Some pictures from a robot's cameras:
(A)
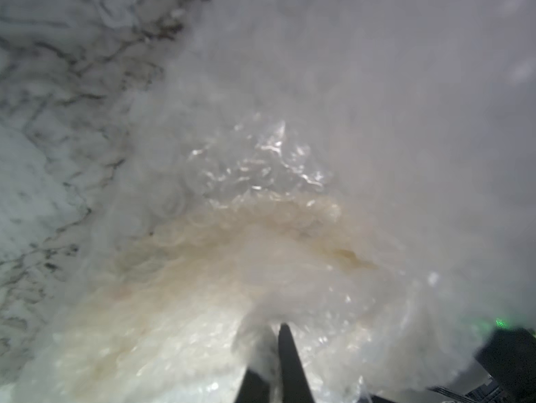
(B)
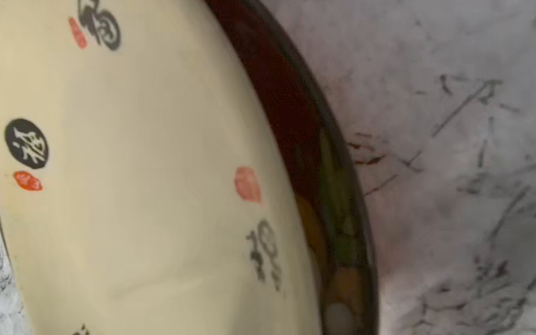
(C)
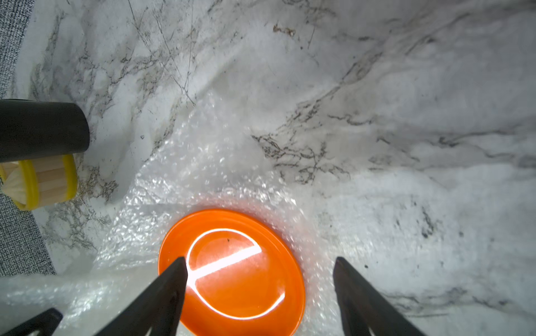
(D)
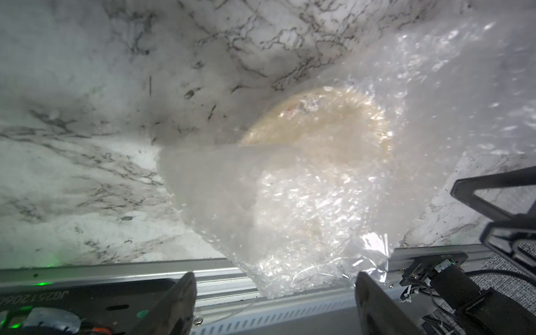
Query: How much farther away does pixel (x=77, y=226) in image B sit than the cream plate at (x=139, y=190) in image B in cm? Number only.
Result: 2.6
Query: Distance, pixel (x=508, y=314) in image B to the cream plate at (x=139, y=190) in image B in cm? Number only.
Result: 10.1
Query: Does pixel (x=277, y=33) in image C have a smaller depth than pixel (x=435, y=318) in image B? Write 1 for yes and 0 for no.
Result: 0
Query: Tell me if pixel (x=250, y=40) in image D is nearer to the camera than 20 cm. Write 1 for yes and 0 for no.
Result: 1
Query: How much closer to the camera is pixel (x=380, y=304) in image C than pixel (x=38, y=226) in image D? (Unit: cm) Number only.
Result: 6.8
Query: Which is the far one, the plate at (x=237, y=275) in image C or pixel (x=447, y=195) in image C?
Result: plate at (x=237, y=275) in image C
